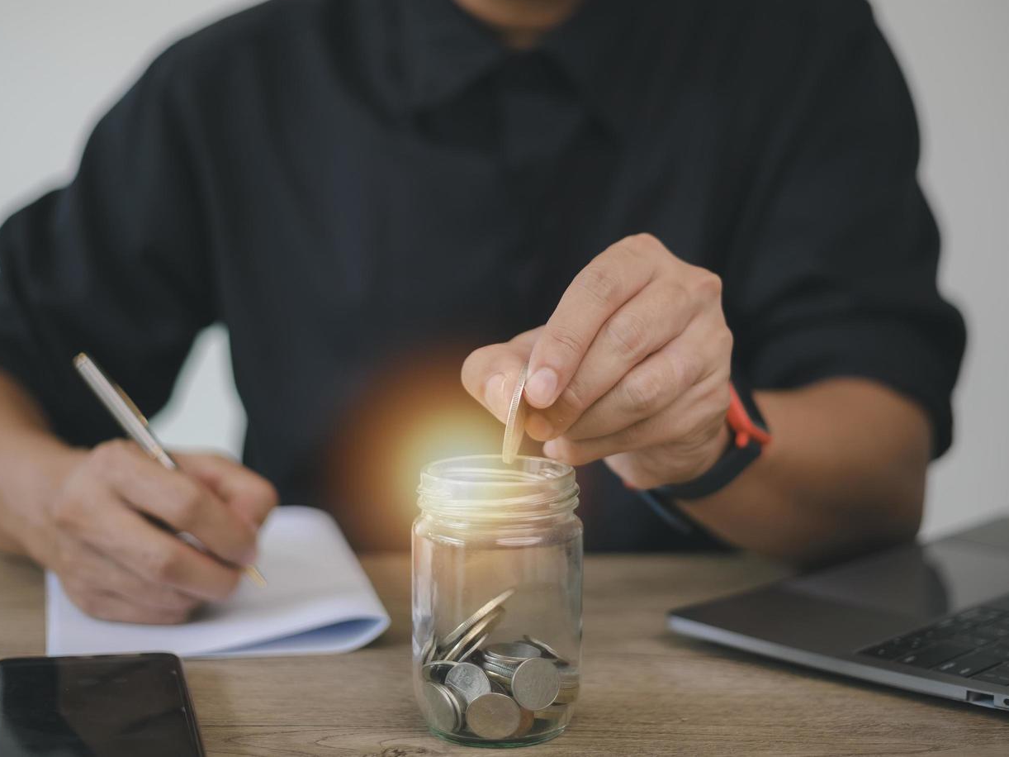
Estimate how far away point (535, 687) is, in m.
0.626
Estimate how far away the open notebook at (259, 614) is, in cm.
84.3
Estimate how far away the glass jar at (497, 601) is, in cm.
65.3
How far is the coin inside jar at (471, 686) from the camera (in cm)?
62.8
